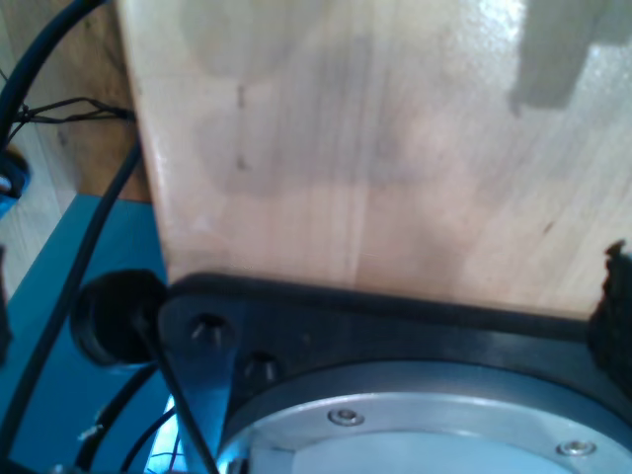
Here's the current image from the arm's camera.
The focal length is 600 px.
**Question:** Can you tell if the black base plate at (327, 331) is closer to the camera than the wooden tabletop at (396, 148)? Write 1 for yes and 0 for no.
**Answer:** 0

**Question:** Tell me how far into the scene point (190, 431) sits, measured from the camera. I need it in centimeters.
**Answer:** 14.6 cm

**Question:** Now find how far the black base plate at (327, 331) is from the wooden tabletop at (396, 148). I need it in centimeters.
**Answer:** 4.8 cm

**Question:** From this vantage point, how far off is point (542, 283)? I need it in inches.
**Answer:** 4.9 in

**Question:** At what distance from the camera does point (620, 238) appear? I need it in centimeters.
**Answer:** 11.3 cm

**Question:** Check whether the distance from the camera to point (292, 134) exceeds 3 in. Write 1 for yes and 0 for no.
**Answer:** 1

